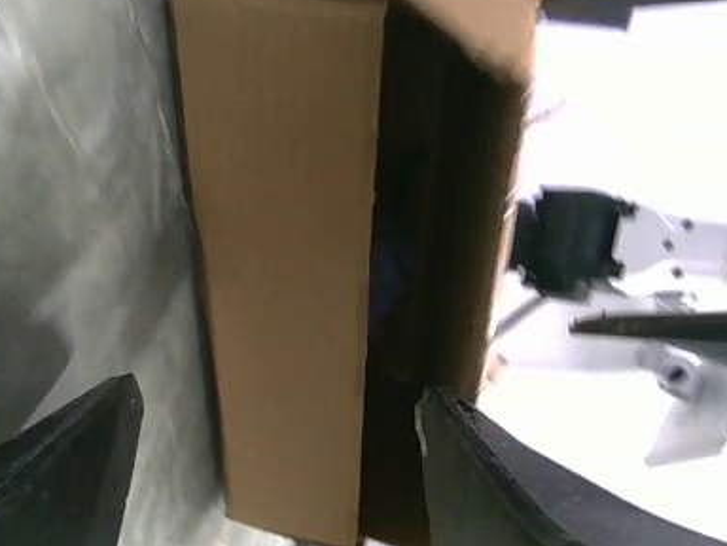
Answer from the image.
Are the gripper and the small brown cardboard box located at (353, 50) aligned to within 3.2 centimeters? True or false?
False

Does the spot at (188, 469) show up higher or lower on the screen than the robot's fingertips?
Lower

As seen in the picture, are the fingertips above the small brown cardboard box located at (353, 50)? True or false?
False

